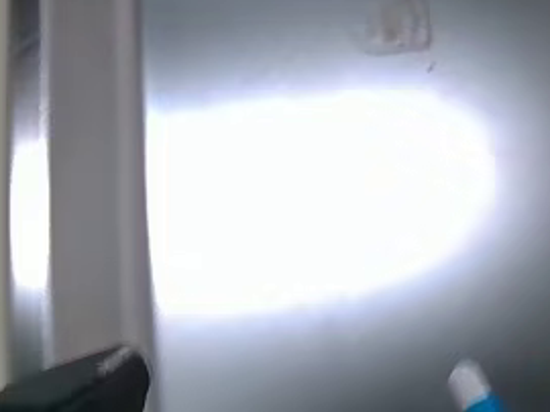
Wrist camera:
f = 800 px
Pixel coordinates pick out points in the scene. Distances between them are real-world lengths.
How distant is the point at <60, 117> from the point at <43, 247>? Reply in plain English.
The vector from the point at <43, 247> to the point at <60, 117> has a length of 3.6 centimetres.
What's the as-the-crow-flies distance from the point at <223, 84> to the point at <151, 351>? Reply in plain English.
In the real scene, the point at <223, 84> and the point at <151, 351> are separated by 7.5 centimetres, point to point.
Please compute the straight-line distance between the point at <510, 337> and the point at <320, 359>. Reply in plain English.
The distance of the point at <510, 337> from the point at <320, 359> is about 4.7 centimetres.
Camera distance of the point at <60, 117>? Reply in plain English.
The point at <60, 117> has a depth from the camera of 20.6 centimetres.
What's the distance from my viewpoint to the point at <223, 84>? Reply in plain English.
From the viewpoint of this photo, the point at <223, 84> is 22.5 centimetres away.
What depth does the camera see the point at <510, 337> at? Reply in plain English.
The depth of the point at <510, 337> is 18.9 centimetres.
i need the depth for the point at <218, 82>
Reply in plain English.
Seen from the camera, the point at <218, 82> lies at a depth of 22.6 centimetres.
